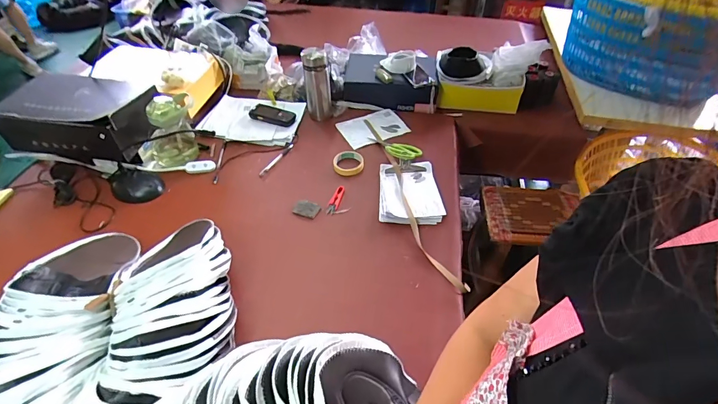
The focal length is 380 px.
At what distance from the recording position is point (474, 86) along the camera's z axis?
1152 mm

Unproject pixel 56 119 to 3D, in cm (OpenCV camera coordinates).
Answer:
(-73.8, -20.3, 96.5)

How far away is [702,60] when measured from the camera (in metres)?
1.029

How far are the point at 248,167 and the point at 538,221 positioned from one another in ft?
2.886

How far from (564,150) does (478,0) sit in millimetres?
1361

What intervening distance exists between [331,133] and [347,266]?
1.549ft

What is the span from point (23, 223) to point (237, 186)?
0.503 metres

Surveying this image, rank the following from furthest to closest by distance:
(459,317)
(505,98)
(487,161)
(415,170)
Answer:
(487,161)
(505,98)
(415,170)
(459,317)

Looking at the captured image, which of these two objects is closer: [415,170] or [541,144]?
[415,170]

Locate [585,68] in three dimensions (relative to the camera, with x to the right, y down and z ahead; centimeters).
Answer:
(73.7, -43.3, 117.4)

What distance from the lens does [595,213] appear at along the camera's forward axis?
0.793 ft

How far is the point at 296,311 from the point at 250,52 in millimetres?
1005

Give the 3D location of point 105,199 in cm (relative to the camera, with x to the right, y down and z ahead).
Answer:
(-64.8, -0.7, 100.7)

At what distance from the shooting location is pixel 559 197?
3.799 feet

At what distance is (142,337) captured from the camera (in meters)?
0.616

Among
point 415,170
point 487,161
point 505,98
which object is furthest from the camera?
point 487,161

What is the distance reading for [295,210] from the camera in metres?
0.981

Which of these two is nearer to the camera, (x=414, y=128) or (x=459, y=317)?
(x=459, y=317)

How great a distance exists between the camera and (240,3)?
2325 mm

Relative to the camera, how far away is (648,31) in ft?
3.301

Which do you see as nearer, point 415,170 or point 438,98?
point 415,170

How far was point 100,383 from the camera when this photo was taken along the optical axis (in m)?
0.596

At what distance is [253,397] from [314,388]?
0.086m
